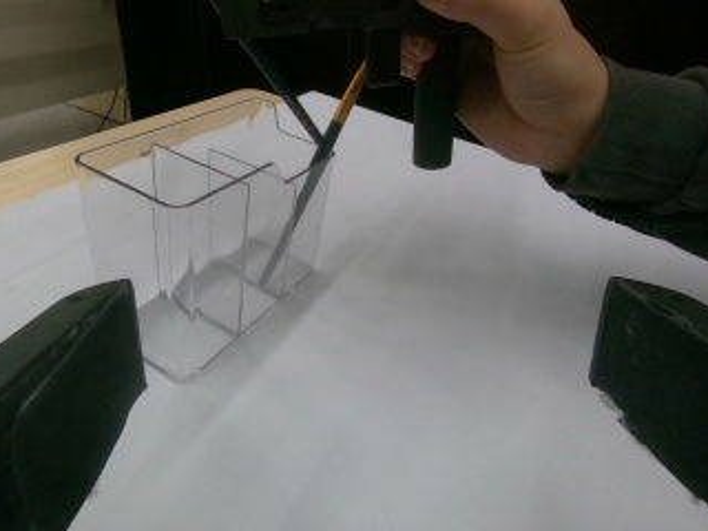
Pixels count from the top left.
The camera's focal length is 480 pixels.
What does the organiser at (x=193, y=246) measure across, in cm? Answer in JSON.
Answer:
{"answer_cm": 12.8}
